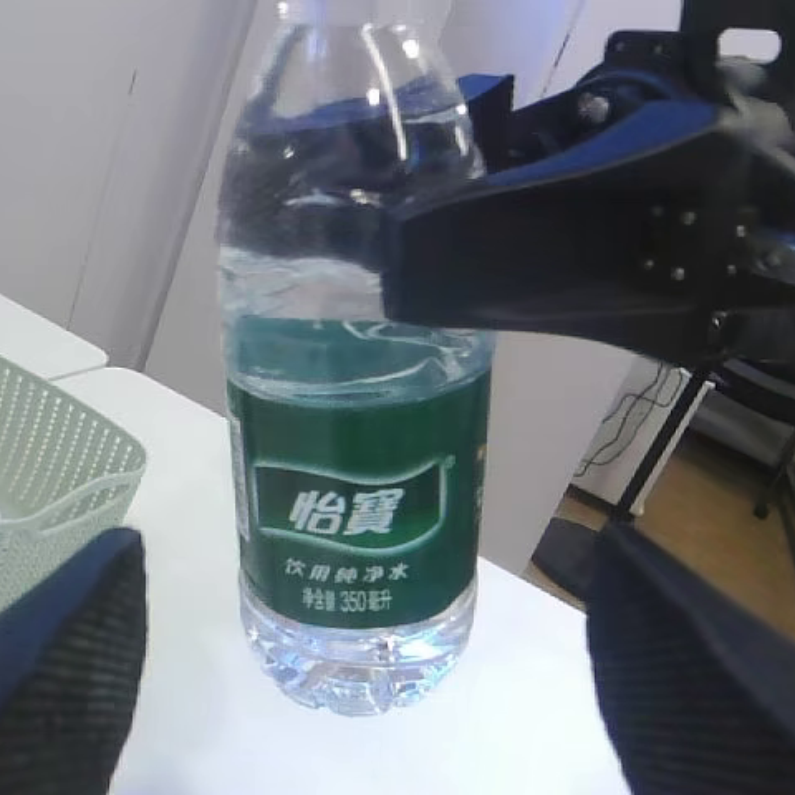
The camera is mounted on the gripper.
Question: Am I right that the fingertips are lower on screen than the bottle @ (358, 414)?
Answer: Yes.

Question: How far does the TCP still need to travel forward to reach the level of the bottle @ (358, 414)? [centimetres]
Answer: Roughly 5.4 centimetres ahead of the tips.

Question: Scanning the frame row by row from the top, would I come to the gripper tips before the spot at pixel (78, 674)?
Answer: Yes.

